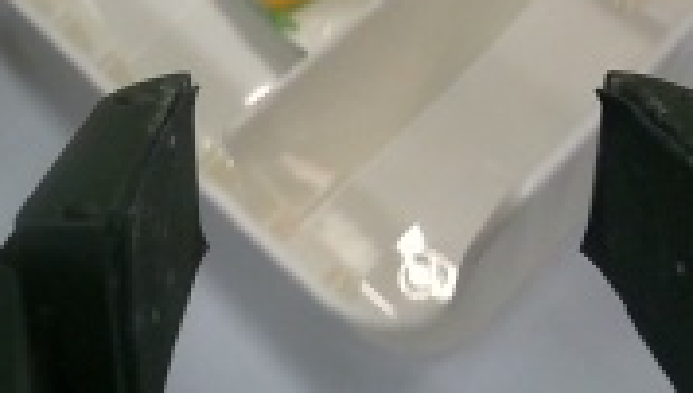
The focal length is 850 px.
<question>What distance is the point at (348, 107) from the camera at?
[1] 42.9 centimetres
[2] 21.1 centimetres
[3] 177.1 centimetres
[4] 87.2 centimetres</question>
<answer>2</answer>
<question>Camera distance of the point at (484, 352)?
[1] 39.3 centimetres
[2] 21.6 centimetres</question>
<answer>2</answer>
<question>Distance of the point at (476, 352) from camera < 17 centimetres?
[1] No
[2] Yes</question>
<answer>1</answer>
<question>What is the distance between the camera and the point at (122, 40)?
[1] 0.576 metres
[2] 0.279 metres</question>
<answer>2</answer>
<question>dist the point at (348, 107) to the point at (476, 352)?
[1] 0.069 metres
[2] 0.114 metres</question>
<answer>1</answer>
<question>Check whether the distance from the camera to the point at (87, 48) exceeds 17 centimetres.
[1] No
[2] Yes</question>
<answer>2</answer>
